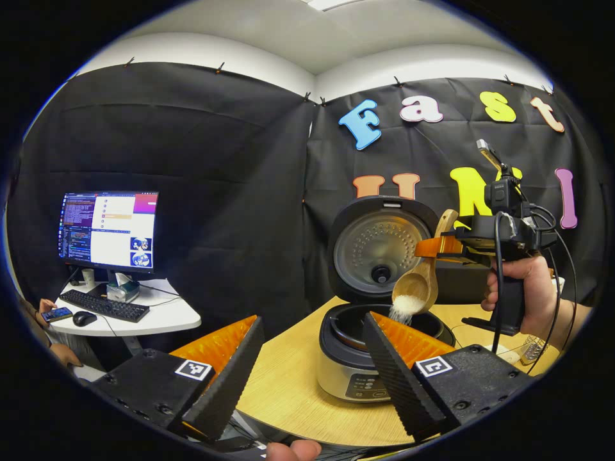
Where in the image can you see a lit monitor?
[107, 231]

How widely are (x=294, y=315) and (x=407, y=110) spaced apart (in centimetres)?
137.4

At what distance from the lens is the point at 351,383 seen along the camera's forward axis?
189mm

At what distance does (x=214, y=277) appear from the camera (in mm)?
818

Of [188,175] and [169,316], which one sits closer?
[169,316]

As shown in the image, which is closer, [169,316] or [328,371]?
[328,371]

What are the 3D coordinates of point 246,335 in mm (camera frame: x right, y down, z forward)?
(-39, 75, 108)

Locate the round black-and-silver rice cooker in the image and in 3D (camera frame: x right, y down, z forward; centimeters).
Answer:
(355,371), at (5.8, 20.0, 19.2)

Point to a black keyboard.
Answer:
(104, 307)

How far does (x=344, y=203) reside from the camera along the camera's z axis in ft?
3.144

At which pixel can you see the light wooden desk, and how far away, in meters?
(291, 378), 0.303 meters

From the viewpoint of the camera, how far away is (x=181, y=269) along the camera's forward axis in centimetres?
73.9

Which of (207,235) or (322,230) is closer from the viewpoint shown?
(207,235)

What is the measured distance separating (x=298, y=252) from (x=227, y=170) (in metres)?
0.587

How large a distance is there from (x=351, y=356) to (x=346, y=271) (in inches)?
7.93

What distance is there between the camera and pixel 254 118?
86.9 centimetres

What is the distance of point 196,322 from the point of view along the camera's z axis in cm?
42.7

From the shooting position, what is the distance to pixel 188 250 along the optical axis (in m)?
0.757

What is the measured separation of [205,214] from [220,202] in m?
0.094

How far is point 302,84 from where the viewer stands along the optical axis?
4.868 ft

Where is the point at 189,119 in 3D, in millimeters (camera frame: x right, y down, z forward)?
(-518, -549, 651)
